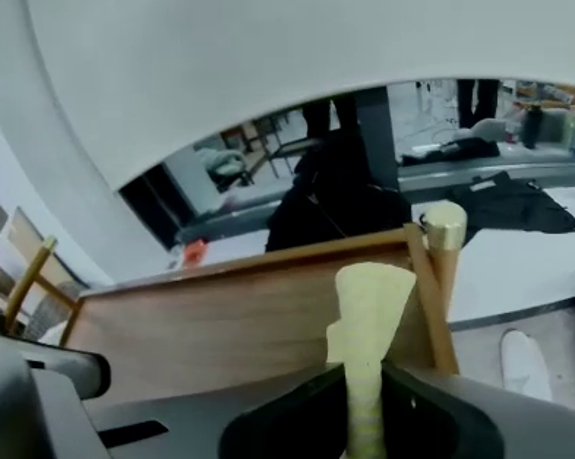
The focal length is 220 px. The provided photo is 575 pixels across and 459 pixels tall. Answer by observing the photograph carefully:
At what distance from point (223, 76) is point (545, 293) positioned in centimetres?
108.6

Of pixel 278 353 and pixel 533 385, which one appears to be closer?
pixel 278 353

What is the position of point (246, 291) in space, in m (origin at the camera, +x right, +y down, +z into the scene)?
(-0.039, 0.056, 0.206)

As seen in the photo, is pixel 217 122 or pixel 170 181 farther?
pixel 170 181

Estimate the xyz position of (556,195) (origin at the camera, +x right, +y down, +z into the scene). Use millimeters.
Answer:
(806, -147, 358)

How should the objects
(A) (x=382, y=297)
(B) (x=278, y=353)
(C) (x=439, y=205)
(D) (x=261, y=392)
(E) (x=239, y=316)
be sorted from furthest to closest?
(E) (x=239, y=316) > (B) (x=278, y=353) > (C) (x=439, y=205) > (A) (x=382, y=297) > (D) (x=261, y=392)

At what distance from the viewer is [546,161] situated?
17.50 inches

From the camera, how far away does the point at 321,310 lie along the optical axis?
0.508 ft

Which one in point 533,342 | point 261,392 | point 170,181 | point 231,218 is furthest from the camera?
point 170,181

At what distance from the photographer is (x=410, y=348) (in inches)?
4.17

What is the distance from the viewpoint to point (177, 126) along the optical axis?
553mm

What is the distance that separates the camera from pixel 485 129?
0.735 meters

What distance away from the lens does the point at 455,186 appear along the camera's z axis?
519 mm

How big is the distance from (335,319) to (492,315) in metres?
0.750

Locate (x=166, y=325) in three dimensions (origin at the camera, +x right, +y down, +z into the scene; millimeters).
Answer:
(-137, 97, 231)

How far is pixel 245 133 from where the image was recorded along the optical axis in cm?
338.7

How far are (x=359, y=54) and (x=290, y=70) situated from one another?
0.445 feet

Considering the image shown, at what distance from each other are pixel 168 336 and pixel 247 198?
88.9cm

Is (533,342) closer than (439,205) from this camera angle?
No

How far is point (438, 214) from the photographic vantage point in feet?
0.357

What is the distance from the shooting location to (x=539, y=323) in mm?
394

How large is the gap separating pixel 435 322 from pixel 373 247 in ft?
0.254
